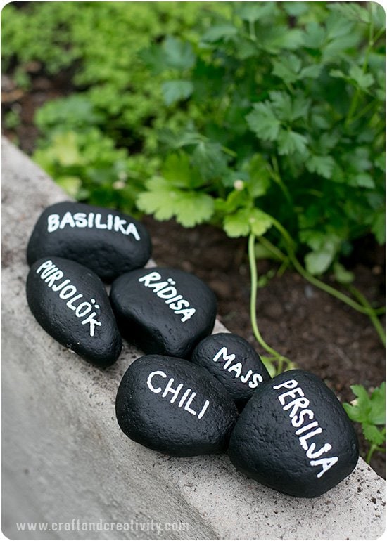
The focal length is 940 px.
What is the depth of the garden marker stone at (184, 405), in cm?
57.5
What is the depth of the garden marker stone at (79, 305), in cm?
62.8
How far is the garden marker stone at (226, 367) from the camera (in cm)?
61.1
